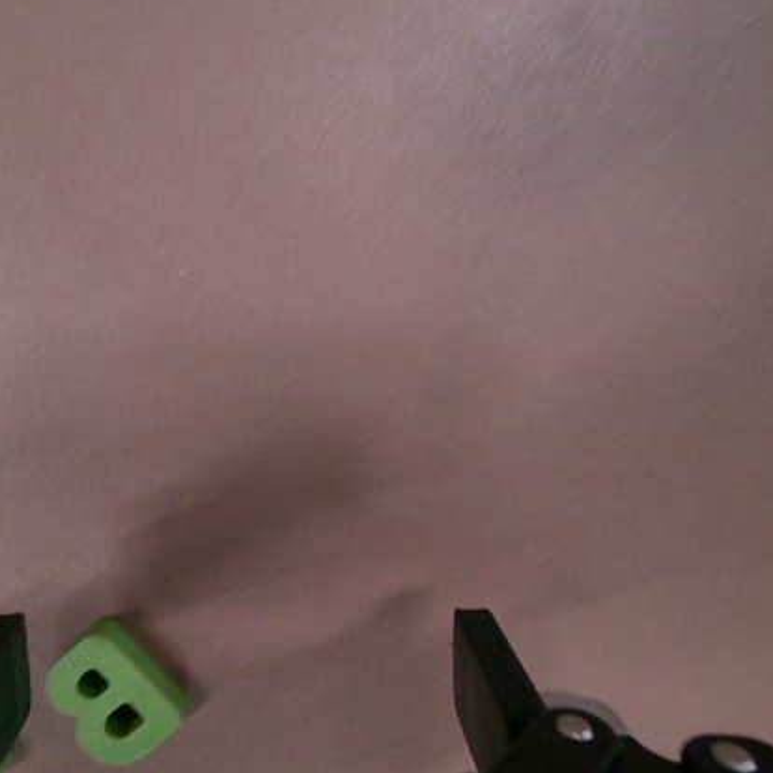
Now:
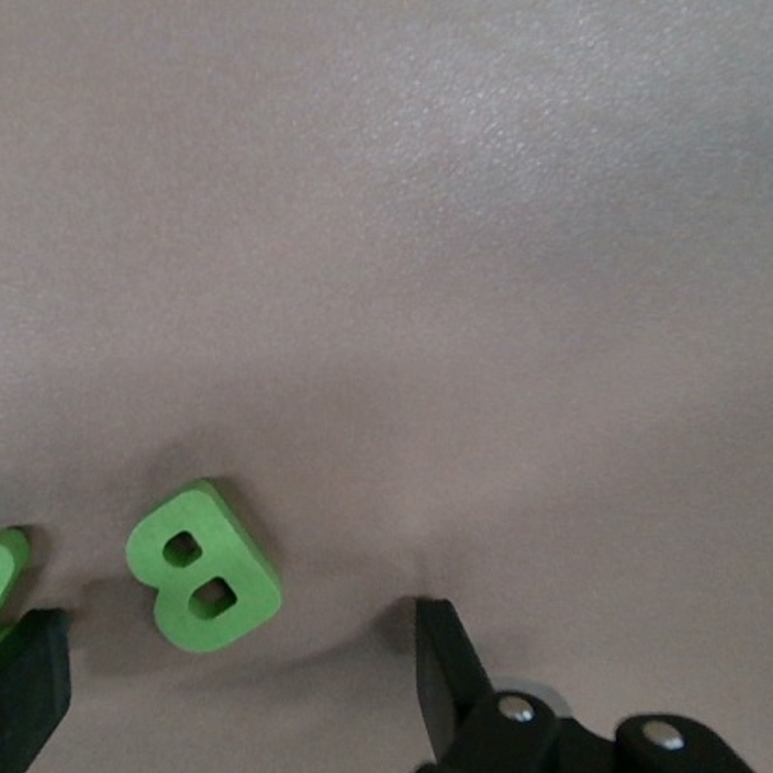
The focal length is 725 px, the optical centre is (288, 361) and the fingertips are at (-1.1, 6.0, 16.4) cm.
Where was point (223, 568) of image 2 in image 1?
[128, 696]
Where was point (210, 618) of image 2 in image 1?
[124, 737]
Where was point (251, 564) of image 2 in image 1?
[152, 691]
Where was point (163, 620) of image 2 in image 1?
[85, 742]
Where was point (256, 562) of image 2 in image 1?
[157, 689]
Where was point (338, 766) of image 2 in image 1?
out of view
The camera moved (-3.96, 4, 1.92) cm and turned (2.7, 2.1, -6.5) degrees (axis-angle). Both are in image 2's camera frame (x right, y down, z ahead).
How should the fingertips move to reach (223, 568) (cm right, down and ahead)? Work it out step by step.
In image 1: (128, 696)
Lens distortion: small
Without the rotation = (128, 696) rotated by (-2.7, -2.1, 6.5) degrees = (56, 719)
Disparity in x = 56 − 223 = -167 px
Pixels from centre = 56 − 288 = -232 px
Depth = (focal length × move right − pixels from centre × move ahead) / disparity = (725 × (-3.96) − (-232) × 1.92) / (-167) = (-2871 − (-445.44)) / (-167) = -2425.56 / (-167) = 14.5 cm
Right of the camera = (x − centre x) × depth / focal length = (223 − 288) × 14.5 / 725 = -1.3 cm
Down from the camera = (y − centre y) × depth / focal length = (568 − 361) × 14.5 / 725 = 4.1 cm
Offset = (right, down, depth) − fingertips = (-1.3, 4.1, 14.5) − (-1.1, 6.0, 16.4) = (-0.2, -1.9, -1.9) cm
Is that point where the fingertips would close? no
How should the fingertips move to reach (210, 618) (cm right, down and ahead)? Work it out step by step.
In image 1: (124, 737)
Lens distortion: small
Without the rotation = (124, 737) rotated by (-2.7, -2.1, 6.5) degrees = (46, 762)
Disparity in x = 46 − 210 = -164 px
Pixels from centre = 46 − 288 = -242 px
Depth = (focal length × move right − pixels from centre × move ahead) / disparity = (725 × (-3.96) − (-242) × 1.92) / (-164) = (-2871 − (-464.64)) / (-164) = -2406.36 / (-164) = 14.7 cm
Right of the camera = (x − centre x) × depth / focal length = (210 − 288) × 14.7 / 725 = -1.6 cm
Down from the camera = (y − centre y) × depth / focal length = (618 − 361) × 14.7 / 725 = 5.2 cm
Offset = (right, down, depth) − fingertips = (-1.6, 5.2, 14.7) − (-1.1, 6.0, 16.4) = (-0.5, -0.8, -1.7) cm
Is that point where the fingertips would close? yes
